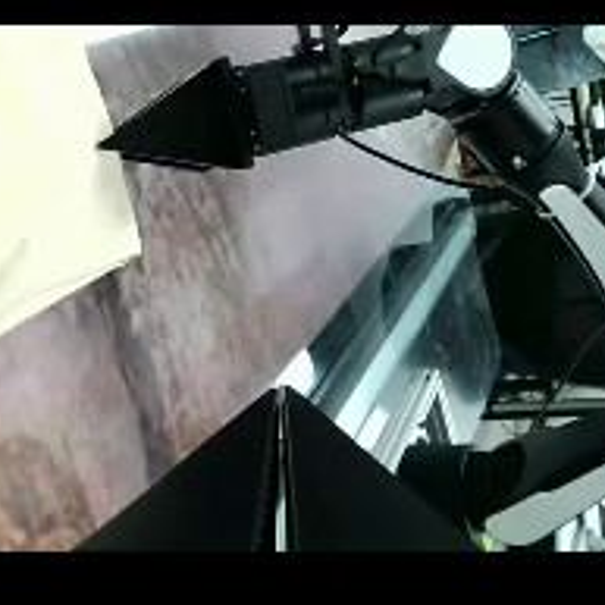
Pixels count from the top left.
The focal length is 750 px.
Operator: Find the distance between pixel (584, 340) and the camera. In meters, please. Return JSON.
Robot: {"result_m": 1.672}
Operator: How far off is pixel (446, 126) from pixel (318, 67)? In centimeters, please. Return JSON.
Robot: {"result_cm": 69.8}
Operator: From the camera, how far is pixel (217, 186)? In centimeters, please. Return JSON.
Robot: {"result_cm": 59.8}
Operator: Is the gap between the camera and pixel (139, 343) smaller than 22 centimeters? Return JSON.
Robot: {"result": false}
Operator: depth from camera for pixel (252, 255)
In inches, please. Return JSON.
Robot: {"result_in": 25.1}
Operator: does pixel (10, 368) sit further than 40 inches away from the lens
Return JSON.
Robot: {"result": false}
